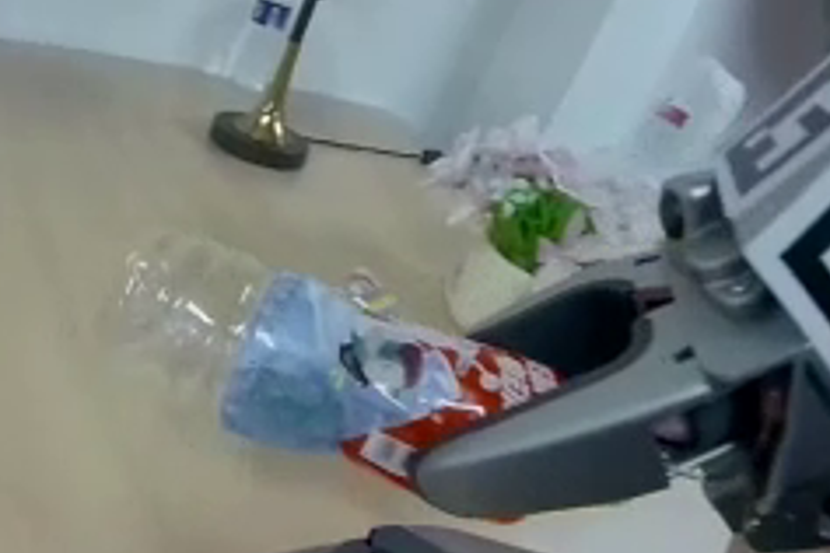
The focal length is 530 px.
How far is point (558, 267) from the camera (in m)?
0.399
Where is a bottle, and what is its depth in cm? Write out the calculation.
Location: (299, 369)
Edge pixels: (294, 448), (349, 301)
Size in the image = √((349 − 294)² + (448 − 301)²) = 157 px
Physical size ≈ 5.1 cm
Depth = focal length × physical size / size in the image = 530 × 5.1 / 157 = 17.2 cm
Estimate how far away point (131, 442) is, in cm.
24.0
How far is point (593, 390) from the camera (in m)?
0.144
